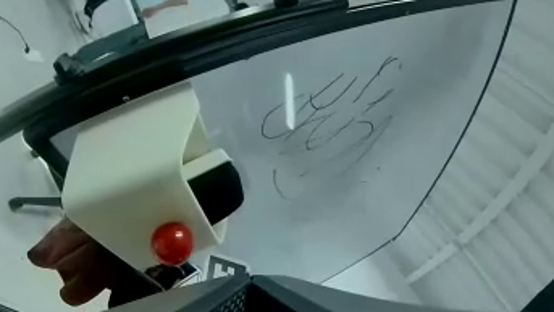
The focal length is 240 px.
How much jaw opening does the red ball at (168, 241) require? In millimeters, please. I'd say 29 mm.
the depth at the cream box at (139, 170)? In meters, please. 0.144 m, roughly.
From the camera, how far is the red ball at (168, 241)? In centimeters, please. 16.0 cm or so.
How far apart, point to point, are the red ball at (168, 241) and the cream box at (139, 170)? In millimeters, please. Roughly 55 mm in a straight line.
